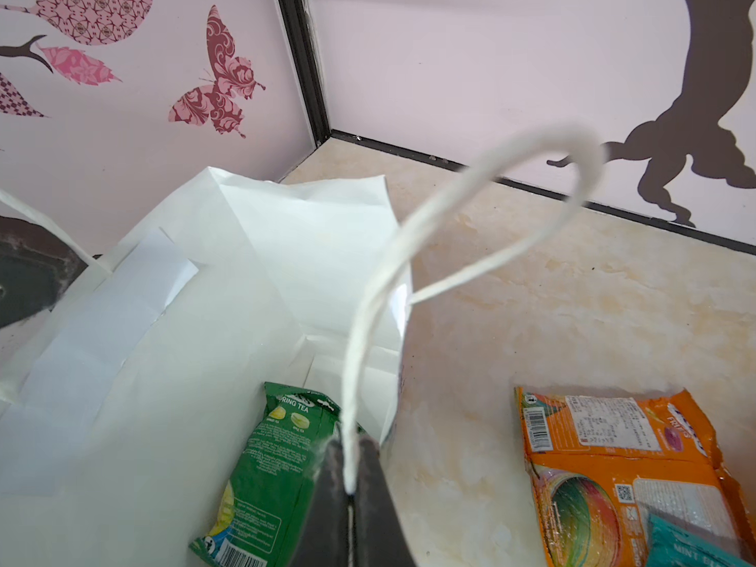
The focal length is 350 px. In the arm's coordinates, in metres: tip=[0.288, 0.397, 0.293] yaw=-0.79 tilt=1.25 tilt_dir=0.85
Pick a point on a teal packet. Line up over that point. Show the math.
Teal packet: at (683, 558)
Spot straight below the gripper: (407, 564)
Offset right in the image ~ 0.193 m
Offset up in the image ~ -0.003 m
Image right, in the arm's axes = (cos(yaw), sin(yaw)) = (cos(-0.79), sin(-0.79)) = (0.704, -0.710)
Image up, in the arm's axes = (-sin(yaw), cos(yaw)) = (0.710, 0.704)
Move = offset right * image right + offset up * image up = 0.193 * (0.704, -0.710) + (-0.003) * (0.710, 0.704) = (0.134, -0.139) m
Goal = tip + move = (0.288, 0.397) + (0.134, -0.139) = (0.422, 0.258) m
Distance to move = sqrt(0.134**2 + (-0.139)**2) = 0.193 m
Lined up before moving (within 0.02 m)? 0.193 >= 0.02, so no
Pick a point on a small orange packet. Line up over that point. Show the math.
Small orange packet: at (622, 459)
Spot straight below the gripper: (407, 564)
Offset right in the image ~ 0.184 m
Offset up in the image ~ 0.056 m
Image right, in the arm's axes = (cos(yaw), sin(yaw)) = (cos(-0.79), sin(-0.79)) = (0.704, -0.710)
Image up, in the arm's axes = (-sin(yaw), cos(yaw)) = (0.710, 0.704)
Move = offset right * image right + offset up * image up = 0.184 * (0.704, -0.710) + 0.056 * (0.710, 0.704) = (0.169, -0.091) m
Goal = tip + move = (0.288, 0.397) + (0.169, -0.091) = (0.457, 0.306) m
Distance to move = sqrt(0.169**2 + (-0.091)**2) = 0.192 m
Lined up before moving (within 0.02 m)? 0.192 >= 0.02, so no
